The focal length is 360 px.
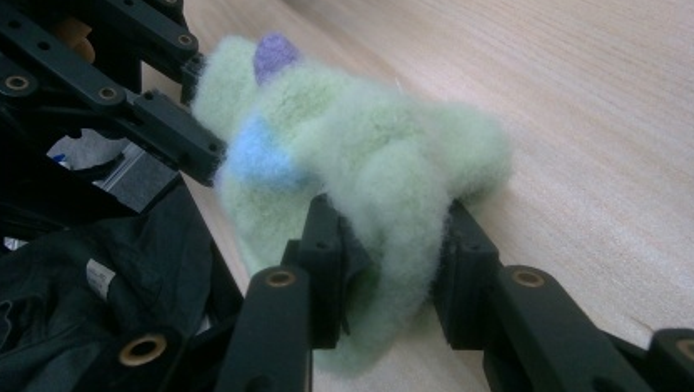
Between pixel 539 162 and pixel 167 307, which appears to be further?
pixel 167 307

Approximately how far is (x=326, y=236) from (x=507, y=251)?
0.07 meters

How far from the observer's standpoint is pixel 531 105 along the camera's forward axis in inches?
5.00

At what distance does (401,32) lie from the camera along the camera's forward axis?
0.16 m

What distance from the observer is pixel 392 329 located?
83mm

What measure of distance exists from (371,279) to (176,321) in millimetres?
226

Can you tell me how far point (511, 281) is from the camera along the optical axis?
0.07 meters

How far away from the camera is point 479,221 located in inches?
4.48

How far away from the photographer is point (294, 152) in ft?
0.30

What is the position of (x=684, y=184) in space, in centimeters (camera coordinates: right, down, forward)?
(9.5, -0.3, 10.1)

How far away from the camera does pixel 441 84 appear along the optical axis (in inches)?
5.73

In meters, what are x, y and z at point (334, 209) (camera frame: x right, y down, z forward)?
(-0.003, 0.003, 0.087)

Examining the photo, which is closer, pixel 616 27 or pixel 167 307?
pixel 616 27

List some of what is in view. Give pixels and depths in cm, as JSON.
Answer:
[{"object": "cloth", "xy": [134, 277], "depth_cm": 29.5}]

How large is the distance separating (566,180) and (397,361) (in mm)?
79

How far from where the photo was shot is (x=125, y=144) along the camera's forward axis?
125.0cm

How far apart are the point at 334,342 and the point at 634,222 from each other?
9.2 centimetres
